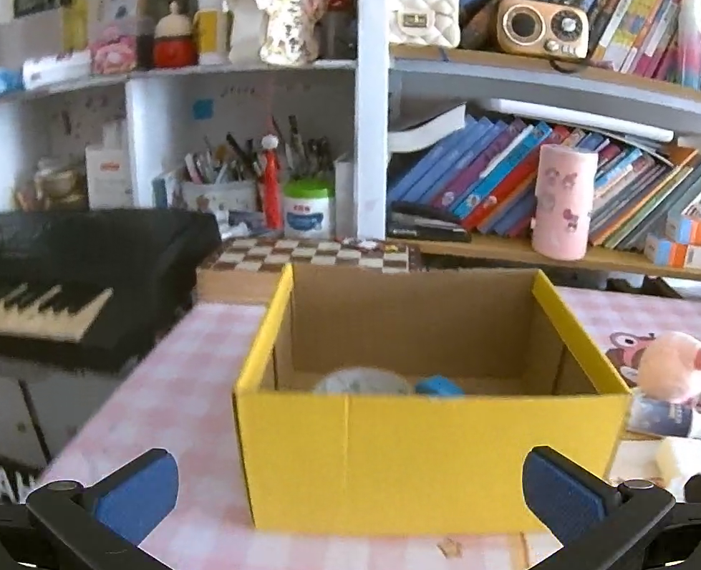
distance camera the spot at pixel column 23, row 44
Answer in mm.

947 mm.

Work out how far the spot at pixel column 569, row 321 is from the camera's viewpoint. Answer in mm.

386 mm.

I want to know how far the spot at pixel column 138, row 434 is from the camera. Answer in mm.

417 mm.

